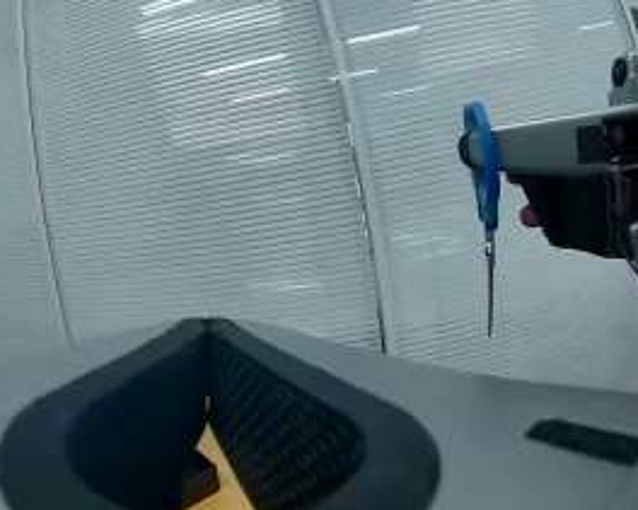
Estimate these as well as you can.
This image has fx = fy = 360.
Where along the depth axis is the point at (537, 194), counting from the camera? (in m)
0.231 m
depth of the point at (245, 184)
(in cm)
107.9 cm
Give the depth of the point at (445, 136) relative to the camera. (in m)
1.093 m
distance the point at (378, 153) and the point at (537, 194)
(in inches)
35.3 in
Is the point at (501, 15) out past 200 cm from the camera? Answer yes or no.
no
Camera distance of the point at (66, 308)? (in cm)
114.4 cm
